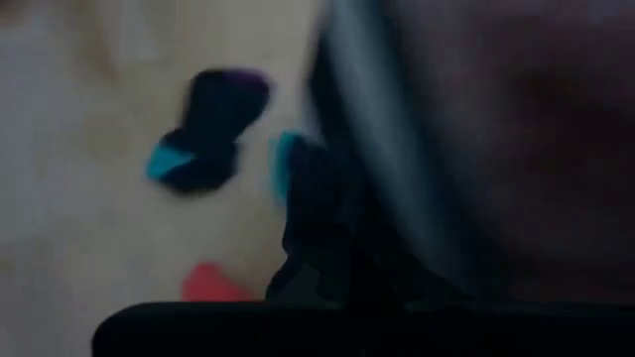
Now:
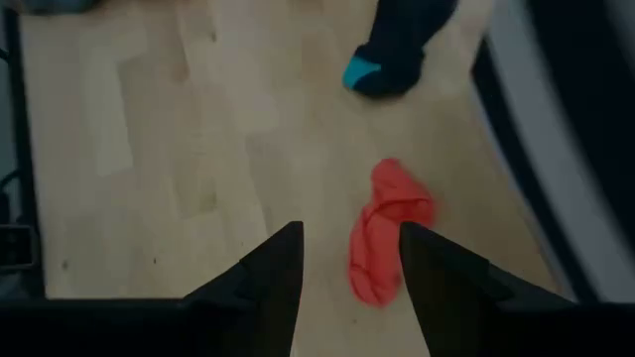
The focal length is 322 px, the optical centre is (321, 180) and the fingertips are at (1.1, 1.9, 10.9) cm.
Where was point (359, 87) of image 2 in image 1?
[168, 179]
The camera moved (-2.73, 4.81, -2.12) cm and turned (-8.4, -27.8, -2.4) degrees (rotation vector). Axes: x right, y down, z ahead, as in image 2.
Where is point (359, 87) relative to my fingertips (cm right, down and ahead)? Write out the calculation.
Match in image 1: (168, 179)
Lens distortion: small
Without the rotation = (168, 179) rotated by (8.4, 27.8, 2.4) degrees = (335, 130)
Parallax in y = 130 − 87 = 43 px
Pixels from centre = 130 − 180 = -50 px
Depth = (focal length × move down − pixels from centre × move ahead) ÷ parallax = (322 × 4.81 − (-50) × (-2.12)) ÷ 43 = (1548.82 − 106) ÷ 43 = 1442.82 ÷ 43 = 33.6 cm
Right of the camera = (x − centre x) × depth ÷ focal length = (359 − 321) × 33.6 ÷ 322 = 4.0 cm
Down from the camera = (y − centre y) × depth ÷ focal length = (87 − 180) × 33.6 ÷ 322 = -9.7 cm
Offset = (right, down, depth) − fingertips = (4.0, -9.7, 33.6) − (1.1, 1.9, 10.9) = (2.9, -11.6, 22.7) cm
Between the fingers? no
